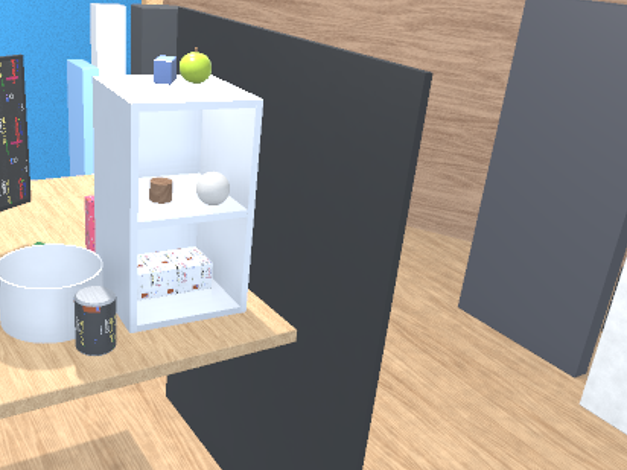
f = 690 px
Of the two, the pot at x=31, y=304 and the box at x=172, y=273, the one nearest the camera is the pot.
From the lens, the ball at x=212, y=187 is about 131 centimetres away.
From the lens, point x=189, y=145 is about 150 centimetres away.
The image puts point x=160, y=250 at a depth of 156 centimetres.
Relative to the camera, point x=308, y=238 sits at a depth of 172 centimetres.
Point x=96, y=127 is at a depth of 134 centimetres.
